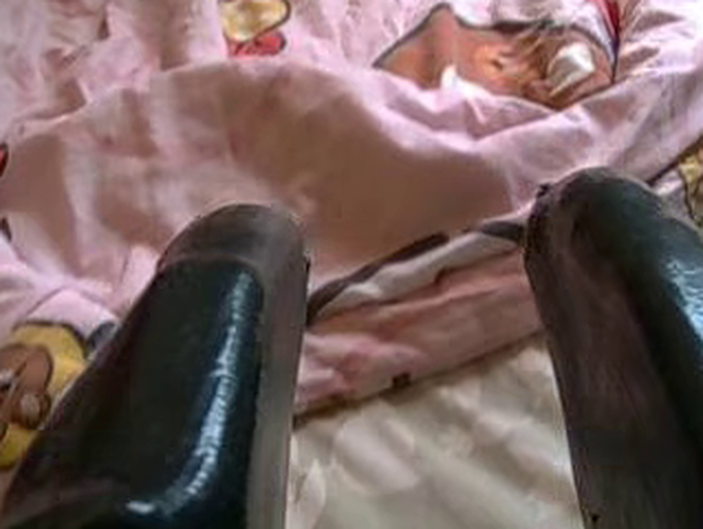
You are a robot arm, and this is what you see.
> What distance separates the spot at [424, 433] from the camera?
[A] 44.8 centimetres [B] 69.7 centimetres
A
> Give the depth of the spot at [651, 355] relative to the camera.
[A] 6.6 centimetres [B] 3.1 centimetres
A
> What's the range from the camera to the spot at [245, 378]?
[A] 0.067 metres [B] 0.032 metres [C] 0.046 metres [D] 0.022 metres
A
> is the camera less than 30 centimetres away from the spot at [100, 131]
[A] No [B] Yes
A
